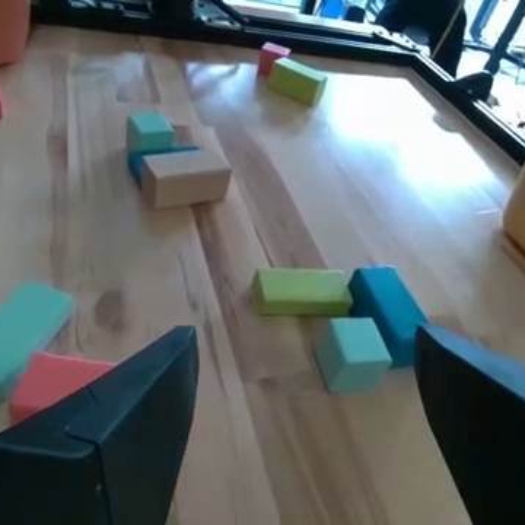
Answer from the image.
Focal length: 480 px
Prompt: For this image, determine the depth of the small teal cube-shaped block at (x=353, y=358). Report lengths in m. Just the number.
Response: 0.254

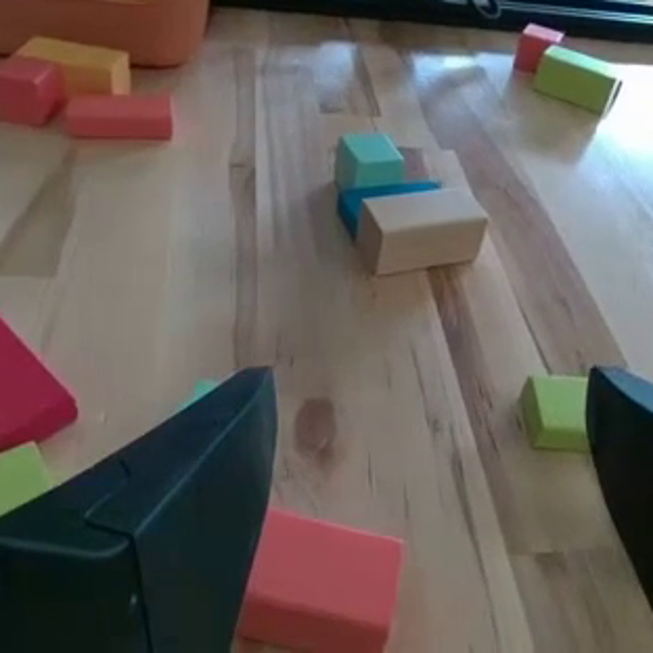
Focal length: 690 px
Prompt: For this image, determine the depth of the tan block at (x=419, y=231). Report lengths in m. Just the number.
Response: 0.340

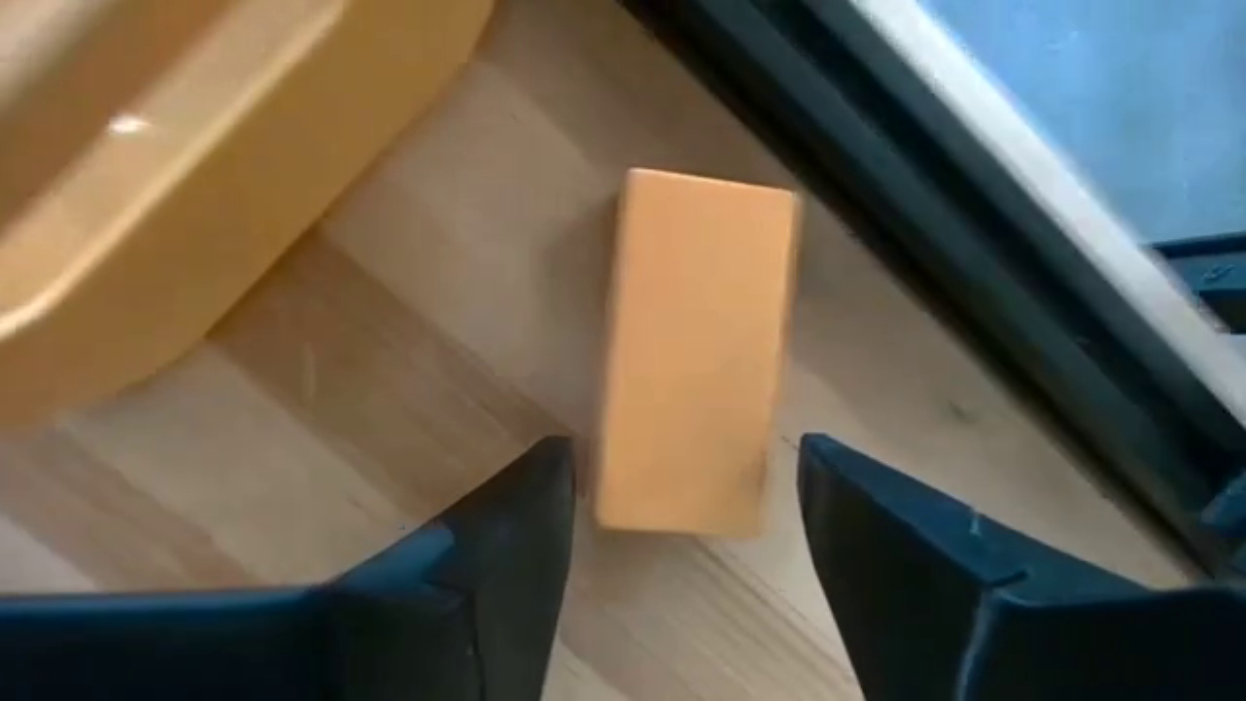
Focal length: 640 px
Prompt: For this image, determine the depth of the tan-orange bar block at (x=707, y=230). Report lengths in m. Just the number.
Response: 0.103

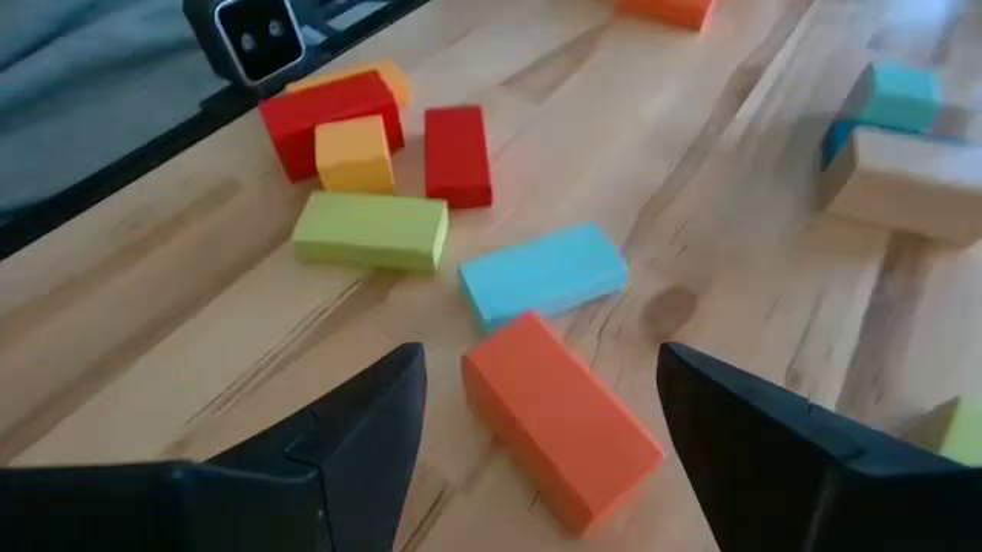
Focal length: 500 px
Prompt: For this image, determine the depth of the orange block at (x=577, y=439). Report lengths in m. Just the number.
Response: 0.142

